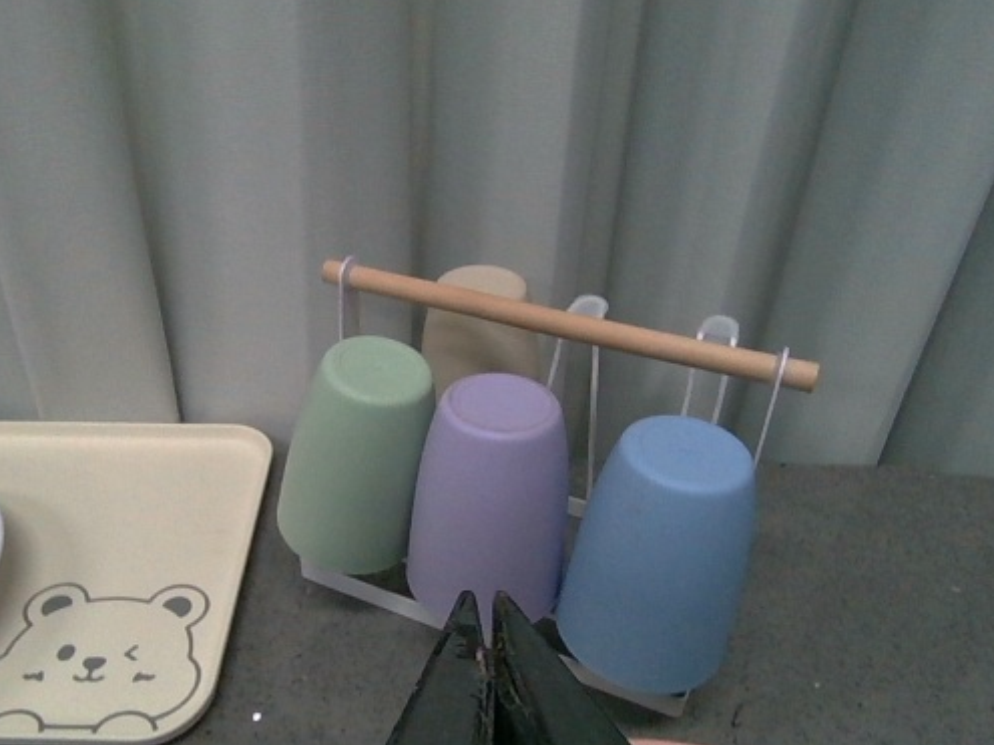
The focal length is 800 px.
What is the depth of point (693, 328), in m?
0.54
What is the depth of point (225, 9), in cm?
43.7
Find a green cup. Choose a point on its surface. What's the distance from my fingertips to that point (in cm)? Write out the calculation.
Where the fingertips would meet: pixel (461, 613), depth ≈ 10.0 cm
Green cup: pixel (346, 499), depth ≈ 38.6 cm
Ahead = object depth - fingertip depth = 38.6 - 10.0 = 28.6 cm
Right of the fingertips ≈ -3.3 cm
Down from the fingertips ≈ 0.9 cm
Total distance = sqrt(ahead^2 + right^2 + down^2) = sqrt(28.6^2 + (-3.3)^2 + 0.9^2) = 28.8 cm
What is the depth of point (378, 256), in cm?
51.8
